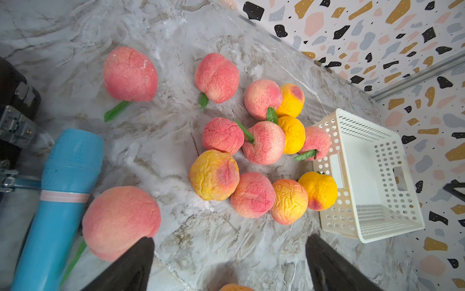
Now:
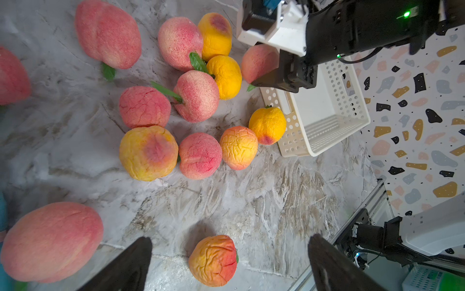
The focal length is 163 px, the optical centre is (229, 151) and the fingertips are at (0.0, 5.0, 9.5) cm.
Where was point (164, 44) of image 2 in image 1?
[252, 95]
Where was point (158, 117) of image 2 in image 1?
[233, 147]
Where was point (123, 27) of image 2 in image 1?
[232, 75]
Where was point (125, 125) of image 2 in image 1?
[200, 144]
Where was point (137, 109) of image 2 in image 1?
[221, 135]
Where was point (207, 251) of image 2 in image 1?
out of view
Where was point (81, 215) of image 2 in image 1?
[152, 207]
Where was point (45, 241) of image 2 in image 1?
[124, 217]
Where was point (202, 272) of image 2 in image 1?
out of view
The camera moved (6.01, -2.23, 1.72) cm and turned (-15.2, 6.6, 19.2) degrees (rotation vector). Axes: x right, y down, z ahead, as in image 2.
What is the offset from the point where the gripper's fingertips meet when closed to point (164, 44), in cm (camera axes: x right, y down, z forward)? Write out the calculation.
Match in image 1: (252, 95)
Lens distortion: small
Without the rotation = (252, 95) rotated by (15.2, -6.6, -19.2) degrees = (205, 39)
Parallax in x = 205 - 164 = 41 px
Pixels from centre = 205 - 229 = -24 px
Depth = (focal length * move right - pixels from centre * move ahead) / parallax = (163 * 6.01 - (-24) * 1.72) / 41 = (979.63 - (-41.28)) / 41 = 1020.91 / 41 = 24.9 cm
Right of the camera ~ -9.9 cm
Down from the camera ~ -15.2 cm
From the fingertips = (right, down, depth) - fingertips = (-9.9, -15.2, 24.9) - (0.0, 5.0, 9.5) = (-9.9, -20.2, 15.4) cm
Between the fingers? no
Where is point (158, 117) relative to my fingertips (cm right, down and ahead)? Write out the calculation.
Match in image 1: (233, 147)
Lens distortion: small
Without the rotation = (233, 147) rotated by (15.2, -6.6, -19.2) degrees = (205, 105)
Parallax in x = 205 - 158 = 47 px
Pixels from centre = 205 - 229 = -24 px
Depth = (focal length * move right - pixels from centre * move ahead) / parallax = (163 * 6.01 - (-24) * 1.72) / 47 = (979.63 - (-41.28)) / 47 = 1020.91 / 47 = 21.7 cm
Right of the camera ~ -9.5 cm
Down from the camera ~ -4.2 cm
From the fingertips = (right, down, depth) - fingertips = (-9.5, -4.2, 21.7) - (0.0, 5.0, 9.5) = (-9.5, -9.2, 12.2) cm
Between the fingers? no
